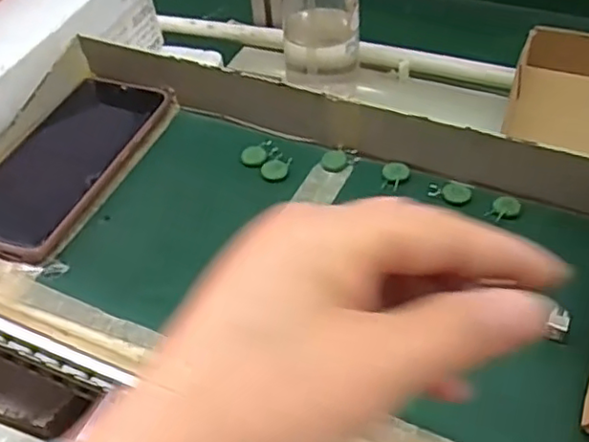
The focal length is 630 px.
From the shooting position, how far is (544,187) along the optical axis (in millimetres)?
376

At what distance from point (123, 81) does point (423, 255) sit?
37.2cm

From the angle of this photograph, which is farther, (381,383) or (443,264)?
(443,264)

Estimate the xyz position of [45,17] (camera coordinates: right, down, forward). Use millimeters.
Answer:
(-197, -161, 503)

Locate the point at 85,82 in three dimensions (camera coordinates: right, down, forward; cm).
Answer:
(-16.3, -10.8, 49.5)

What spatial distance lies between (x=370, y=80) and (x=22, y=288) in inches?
16.88

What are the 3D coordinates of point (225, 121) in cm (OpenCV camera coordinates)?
(-5.1, -7.4, 46.3)

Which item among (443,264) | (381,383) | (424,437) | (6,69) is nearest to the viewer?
(381,383)

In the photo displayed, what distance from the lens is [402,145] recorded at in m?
0.412

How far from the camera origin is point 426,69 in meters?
0.645

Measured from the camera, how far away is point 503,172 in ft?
1.270

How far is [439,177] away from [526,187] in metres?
0.055

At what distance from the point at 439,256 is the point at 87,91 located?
1.315 ft

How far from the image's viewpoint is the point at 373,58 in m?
0.657

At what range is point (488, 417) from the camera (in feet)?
1.087

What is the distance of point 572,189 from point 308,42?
0.335 m

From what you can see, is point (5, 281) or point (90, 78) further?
point (90, 78)

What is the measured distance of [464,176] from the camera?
404mm

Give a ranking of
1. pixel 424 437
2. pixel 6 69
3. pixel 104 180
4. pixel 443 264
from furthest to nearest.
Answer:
pixel 6 69, pixel 104 180, pixel 424 437, pixel 443 264

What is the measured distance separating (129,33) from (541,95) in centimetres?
38.5

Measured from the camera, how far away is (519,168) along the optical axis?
0.379m

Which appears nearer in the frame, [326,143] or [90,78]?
[326,143]

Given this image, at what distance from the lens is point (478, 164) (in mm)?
392
